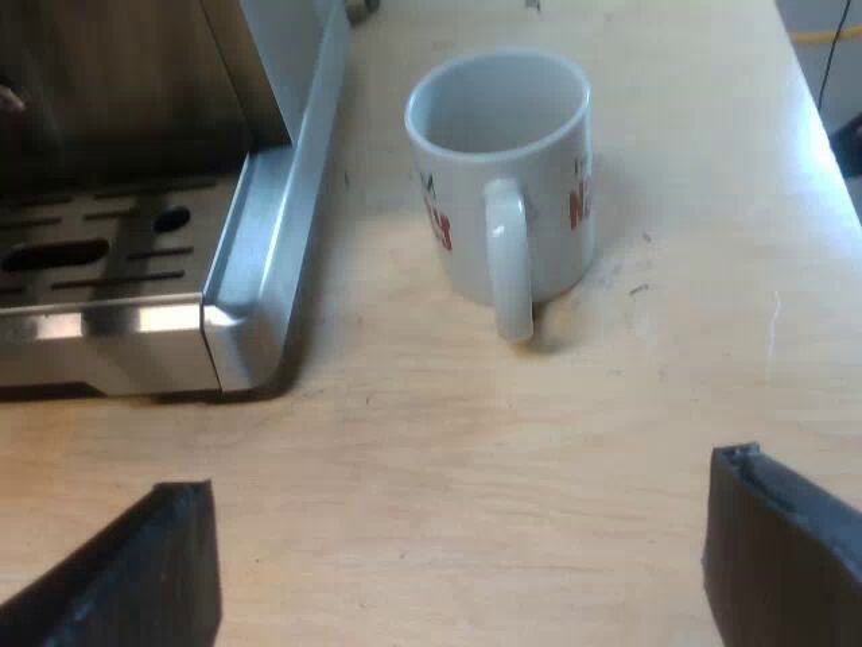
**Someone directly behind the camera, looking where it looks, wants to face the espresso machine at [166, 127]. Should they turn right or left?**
left

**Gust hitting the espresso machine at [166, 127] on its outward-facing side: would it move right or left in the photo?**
right

